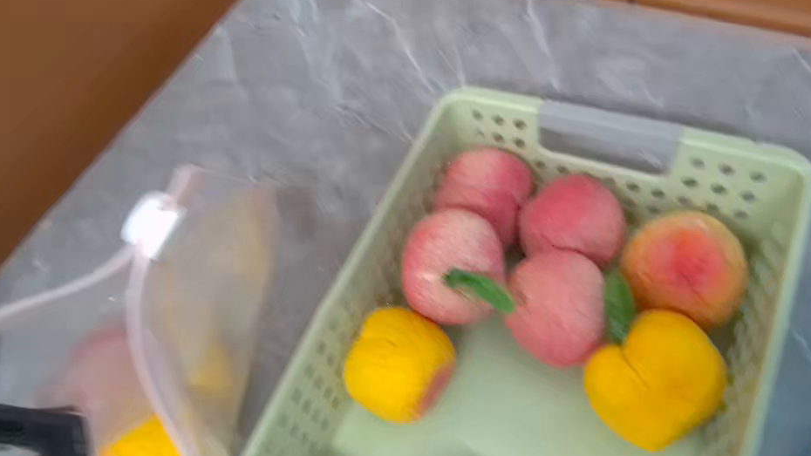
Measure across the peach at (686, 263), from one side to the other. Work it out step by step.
Physical size ≈ 5.3 cm
Edge pixels: (672, 309), (703, 213)
Size in pixels = √((703 − 672)² + (309 − 213)²) = 101 px
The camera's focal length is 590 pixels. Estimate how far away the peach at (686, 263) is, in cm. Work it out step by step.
Distance = focal length × physical size ÷ size in pixels = 590 × 5.3 ÷ 101 = 31.0 cm
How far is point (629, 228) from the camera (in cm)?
37.8
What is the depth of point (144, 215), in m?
0.161
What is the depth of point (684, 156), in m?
0.335
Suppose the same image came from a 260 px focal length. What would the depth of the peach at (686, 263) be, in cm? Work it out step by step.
Distance = focal length × physical size ÷ size in pixels = 260 × 5.3 ÷ 101 = 13.6 cm
